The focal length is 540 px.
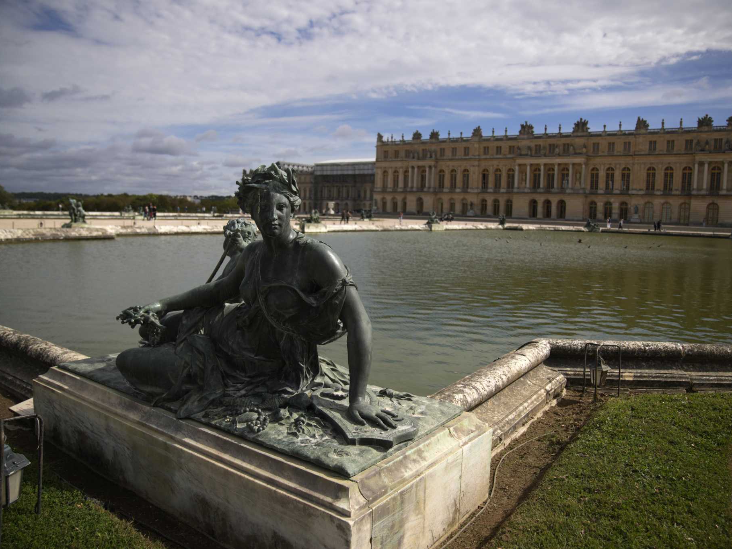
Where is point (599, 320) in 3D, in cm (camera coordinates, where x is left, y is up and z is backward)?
(-409, -81, -942)

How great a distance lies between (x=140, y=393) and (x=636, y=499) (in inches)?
115

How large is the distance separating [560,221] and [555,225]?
26.0 feet

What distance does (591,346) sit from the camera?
569cm

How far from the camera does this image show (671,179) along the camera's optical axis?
5954 cm

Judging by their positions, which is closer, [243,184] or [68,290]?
[243,184]

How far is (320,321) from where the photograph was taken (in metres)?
2.85

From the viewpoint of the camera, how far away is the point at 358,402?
275 centimetres

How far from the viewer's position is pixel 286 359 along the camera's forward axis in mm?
3116

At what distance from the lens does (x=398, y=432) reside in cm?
261

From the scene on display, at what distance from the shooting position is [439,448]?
8.97ft

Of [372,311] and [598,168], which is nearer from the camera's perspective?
[372,311]

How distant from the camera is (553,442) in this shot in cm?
415

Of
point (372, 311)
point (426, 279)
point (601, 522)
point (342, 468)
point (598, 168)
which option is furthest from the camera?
point (598, 168)

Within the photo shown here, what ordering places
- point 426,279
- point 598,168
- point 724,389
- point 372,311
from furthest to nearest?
point 598,168
point 426,279
point 372,311
point 724,389

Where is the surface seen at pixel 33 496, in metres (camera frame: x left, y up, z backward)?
(1.81, -1.21, -3.03)

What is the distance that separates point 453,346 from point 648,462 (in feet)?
13.2

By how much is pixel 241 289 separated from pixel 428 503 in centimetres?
151

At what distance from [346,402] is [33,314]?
7.97 metres

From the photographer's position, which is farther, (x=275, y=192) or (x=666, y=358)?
(x=666, y=358)

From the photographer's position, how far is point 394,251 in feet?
73.4

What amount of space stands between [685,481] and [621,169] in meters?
67.2

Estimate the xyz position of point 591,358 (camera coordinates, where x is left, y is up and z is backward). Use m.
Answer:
(-2.45, -0.91, -5.82)
